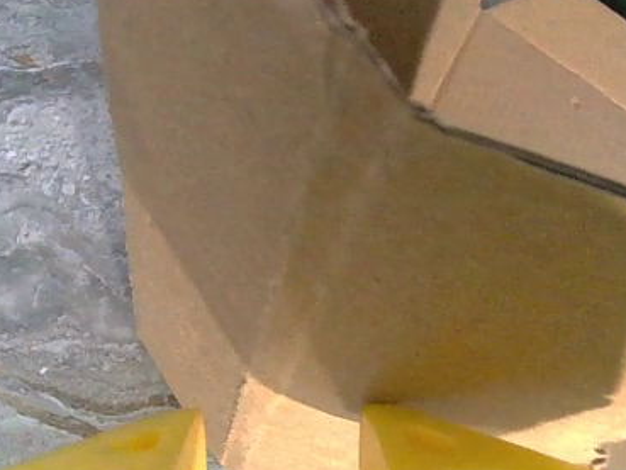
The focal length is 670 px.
What is the distance between the camera and pixel (x=38, y=345)? No need to be exact. Answer in a sentence.
The estimated depth of pixel (x=38, y=345) from the camera is 16 cm.

Pixel (x=402, y=440) or pixel (x=16, y=238): which one is nearer the camera? Answer in a sentence.
When pixel (x=402, y=440) and pixel (x=16, y=238) are compared by distance to the camera, the closer is pixel (x=402, y=440).

When you look at this photo, can you tell me which of the two, pixel (x=255, y=292) or pixel (x=470, y=233), is positioned farther away from the camera that took it? Answer in a sentence.
Of pixel (x=255, y=292) and pixel (x=470, y=233), the camera is farther from pixel (x=255, y=292).

Tell me the distance from the camera to pixel (x=504, y=350). No need to be exact. Answer in a sentence.
From where the picture was taken, pixel (x=504, y=350) is about 7 cm away.

How far away does pixel (x=401, y=51) sit from the point where this was shot? No need to be exact. Tell me briefly.
Along the camera's viewing axis, pixel (x=401, y=51) is 6 cm out.

